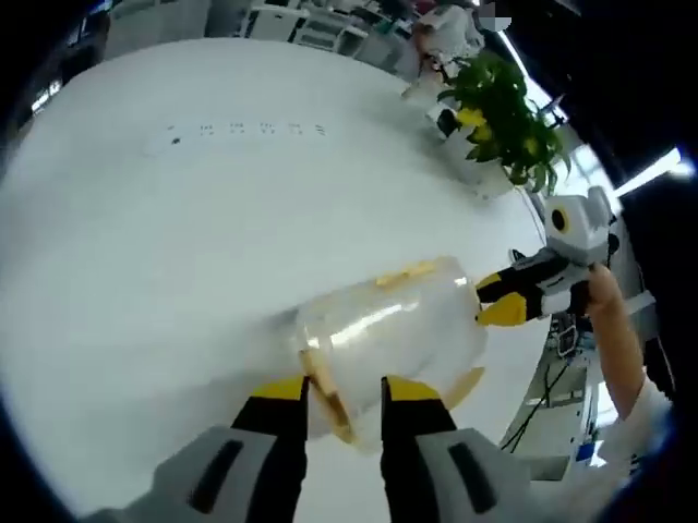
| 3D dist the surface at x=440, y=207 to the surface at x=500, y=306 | 254 millimetres |
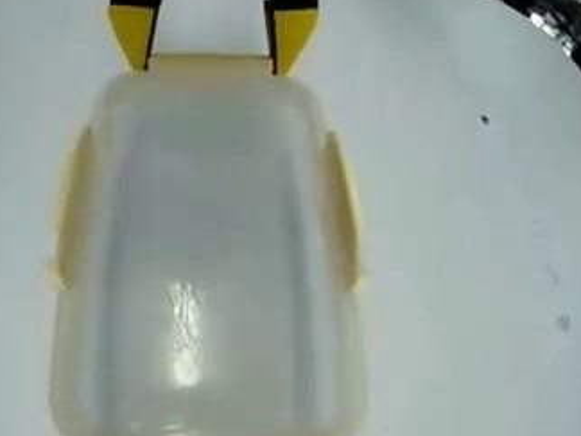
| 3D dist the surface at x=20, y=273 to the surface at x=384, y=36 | 407 millimetres |
